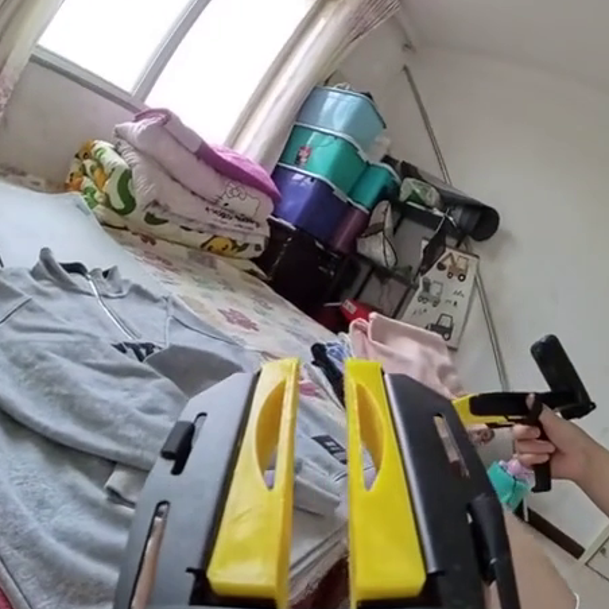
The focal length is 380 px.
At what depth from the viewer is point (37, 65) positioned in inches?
67.03

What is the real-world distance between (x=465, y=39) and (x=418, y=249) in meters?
2.346

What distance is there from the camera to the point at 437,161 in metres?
3.465

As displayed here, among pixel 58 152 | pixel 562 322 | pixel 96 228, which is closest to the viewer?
pixel 96 228

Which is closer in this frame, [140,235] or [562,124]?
[140,235]

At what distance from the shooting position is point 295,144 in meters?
3.082

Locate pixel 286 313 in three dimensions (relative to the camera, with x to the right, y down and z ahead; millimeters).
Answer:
(-100, 46, 2070)

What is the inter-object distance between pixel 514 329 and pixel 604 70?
2538 millimetres

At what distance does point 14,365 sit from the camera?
51.0 centimetres

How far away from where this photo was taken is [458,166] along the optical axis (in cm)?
335.2

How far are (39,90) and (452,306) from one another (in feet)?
11.333

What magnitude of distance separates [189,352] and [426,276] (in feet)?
8.692

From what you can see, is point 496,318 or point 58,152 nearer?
point 58,152

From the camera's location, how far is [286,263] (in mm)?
2946

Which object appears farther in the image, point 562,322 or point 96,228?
point 562,322

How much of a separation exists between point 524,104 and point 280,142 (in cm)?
235.8

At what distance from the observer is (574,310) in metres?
2.665

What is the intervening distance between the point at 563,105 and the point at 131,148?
360.6 cm

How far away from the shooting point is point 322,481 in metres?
0.657

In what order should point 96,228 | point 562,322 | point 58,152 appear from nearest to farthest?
point 96,228 → point 58,152 → point 562,322

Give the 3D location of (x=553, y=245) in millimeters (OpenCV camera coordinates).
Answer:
(2115, -557, 2814)

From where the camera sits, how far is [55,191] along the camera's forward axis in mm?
1920

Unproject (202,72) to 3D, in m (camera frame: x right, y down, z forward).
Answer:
(-0.840, -1.928, 2.770)
